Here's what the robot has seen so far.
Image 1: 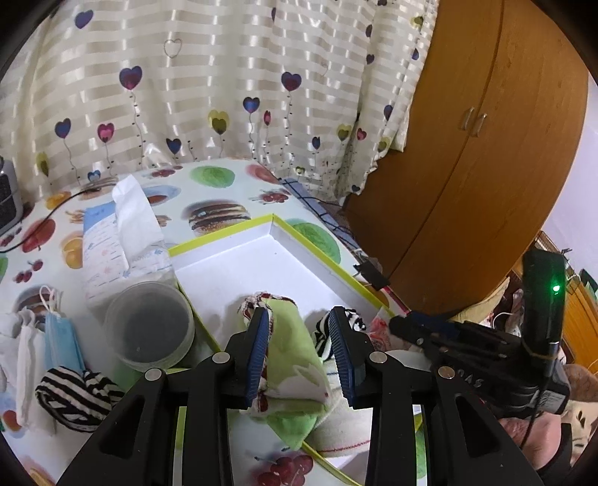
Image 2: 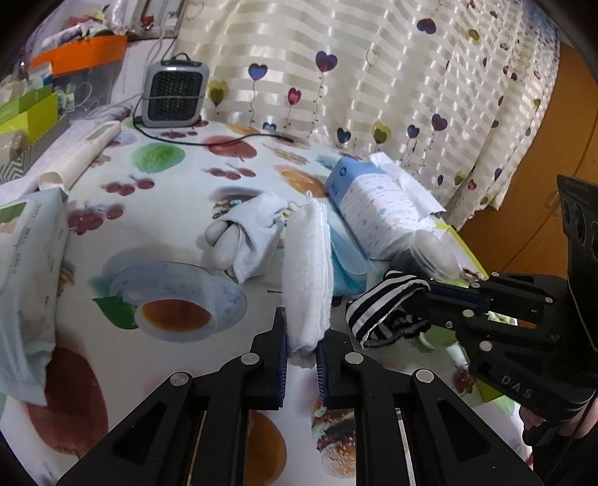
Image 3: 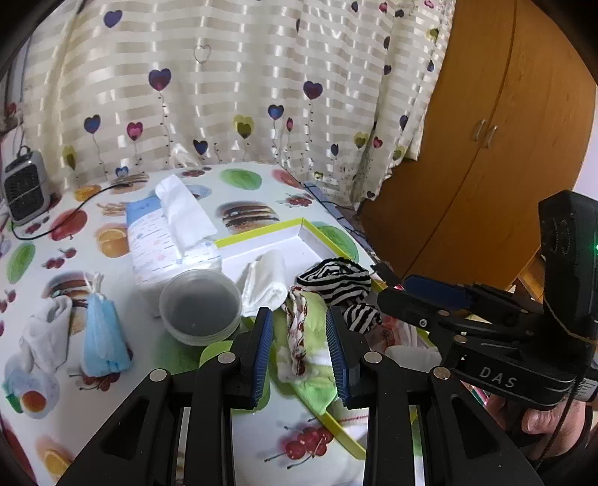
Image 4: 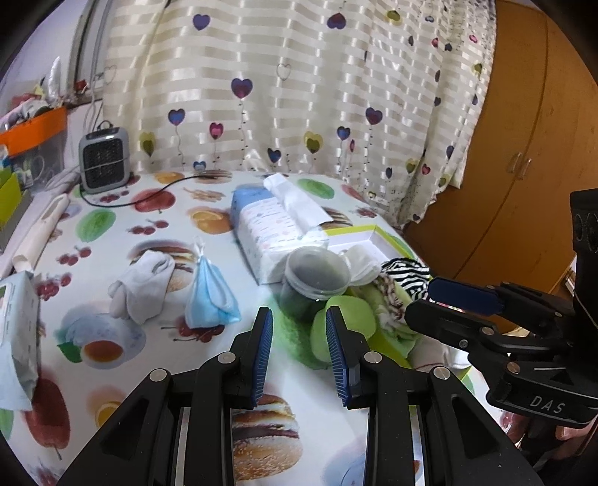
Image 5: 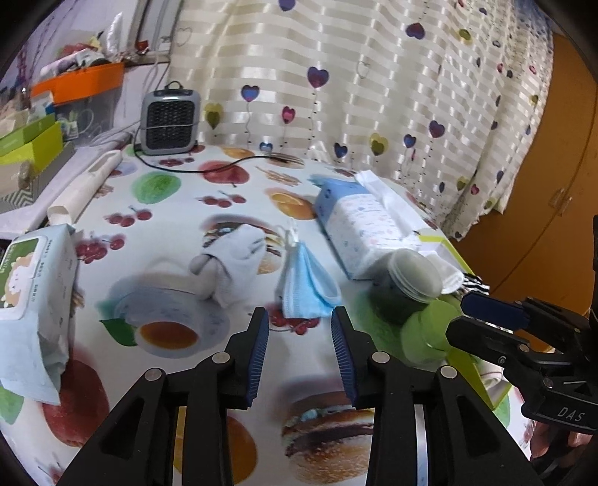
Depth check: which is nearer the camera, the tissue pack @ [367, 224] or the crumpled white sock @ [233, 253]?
The crumpled white sock is nearer.
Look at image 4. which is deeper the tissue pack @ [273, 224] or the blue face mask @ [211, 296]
The tissue pack is more distant.
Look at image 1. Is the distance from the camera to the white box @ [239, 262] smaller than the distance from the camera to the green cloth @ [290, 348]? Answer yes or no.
no
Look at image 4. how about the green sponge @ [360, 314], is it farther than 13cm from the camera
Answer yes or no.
yes
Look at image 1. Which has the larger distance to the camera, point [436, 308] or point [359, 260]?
Point [436, 308] is further away.
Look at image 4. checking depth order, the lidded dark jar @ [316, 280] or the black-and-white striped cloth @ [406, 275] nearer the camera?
Should be the lidded dark jar.
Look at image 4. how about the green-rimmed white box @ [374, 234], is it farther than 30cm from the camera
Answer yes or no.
yes
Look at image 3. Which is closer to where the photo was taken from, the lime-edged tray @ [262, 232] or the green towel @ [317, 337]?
The green towel is nearer the lens.
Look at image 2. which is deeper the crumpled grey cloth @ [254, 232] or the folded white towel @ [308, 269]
The crumpled grey cloth lies farther out.
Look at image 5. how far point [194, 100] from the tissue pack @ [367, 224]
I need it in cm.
Straight line: 38cm.
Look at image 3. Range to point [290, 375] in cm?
Approximately 14cm.
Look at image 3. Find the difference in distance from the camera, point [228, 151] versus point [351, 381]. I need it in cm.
53cm behind.
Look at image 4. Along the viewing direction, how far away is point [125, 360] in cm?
Point [125, 360] sits about 16cm away.
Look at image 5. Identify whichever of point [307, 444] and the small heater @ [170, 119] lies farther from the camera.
The small heater @ [170, 119] is further.
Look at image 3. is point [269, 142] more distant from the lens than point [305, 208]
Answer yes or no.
yes
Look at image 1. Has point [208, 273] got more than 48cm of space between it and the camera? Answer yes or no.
no
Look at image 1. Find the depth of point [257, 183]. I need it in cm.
Approximately 42cm.
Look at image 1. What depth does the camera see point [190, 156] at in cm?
That's 53cm.
